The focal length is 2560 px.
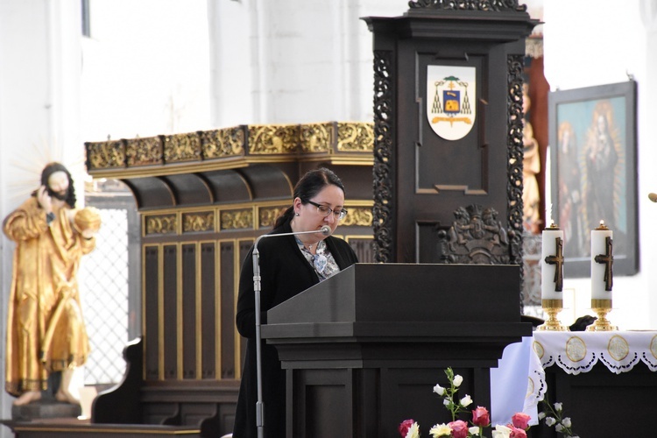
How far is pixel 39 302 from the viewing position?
2236 cm

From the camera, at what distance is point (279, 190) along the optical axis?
1850 centimetres

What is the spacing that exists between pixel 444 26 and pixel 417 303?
524cm

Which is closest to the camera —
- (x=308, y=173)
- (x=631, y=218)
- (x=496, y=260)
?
(x=308, y=173)

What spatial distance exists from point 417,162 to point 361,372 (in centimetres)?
514

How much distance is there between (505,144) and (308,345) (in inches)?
198

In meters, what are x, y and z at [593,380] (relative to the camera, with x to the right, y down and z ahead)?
(1.21, 0.74, 11.70)

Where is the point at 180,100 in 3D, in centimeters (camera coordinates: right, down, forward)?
(-177, -143, 3073)

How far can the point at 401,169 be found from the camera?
12578mm

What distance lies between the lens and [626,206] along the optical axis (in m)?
21.4

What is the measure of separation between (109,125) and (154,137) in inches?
407

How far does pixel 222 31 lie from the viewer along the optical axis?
70.3 ft

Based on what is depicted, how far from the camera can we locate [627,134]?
70.7 feet

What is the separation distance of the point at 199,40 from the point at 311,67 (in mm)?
10389

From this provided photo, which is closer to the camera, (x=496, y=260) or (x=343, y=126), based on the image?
(x=496, y=260)

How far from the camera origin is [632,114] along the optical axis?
70.3ft

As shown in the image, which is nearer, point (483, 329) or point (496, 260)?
point (483, 329)

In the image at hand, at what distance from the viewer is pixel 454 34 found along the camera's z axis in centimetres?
1264

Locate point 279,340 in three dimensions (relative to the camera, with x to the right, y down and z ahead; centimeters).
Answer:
(-16, 38, 812)

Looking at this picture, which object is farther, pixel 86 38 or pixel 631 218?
pixel 86 38

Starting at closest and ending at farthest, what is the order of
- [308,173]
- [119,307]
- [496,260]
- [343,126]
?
[308,173] → [496,260] → [343,126] → [119,307]

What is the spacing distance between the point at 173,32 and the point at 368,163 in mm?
12889

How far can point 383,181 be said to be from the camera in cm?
1252
